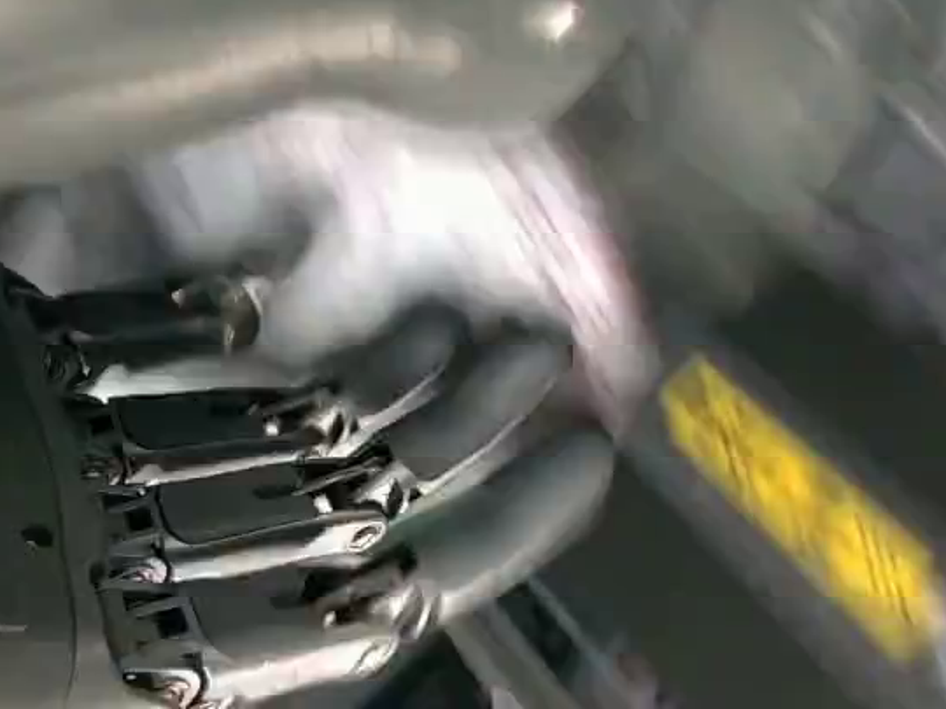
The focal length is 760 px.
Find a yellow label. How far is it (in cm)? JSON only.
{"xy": [862, 559], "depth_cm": 23.8}
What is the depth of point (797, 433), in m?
0.256
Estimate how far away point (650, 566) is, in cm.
26.0
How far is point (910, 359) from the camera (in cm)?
25.0
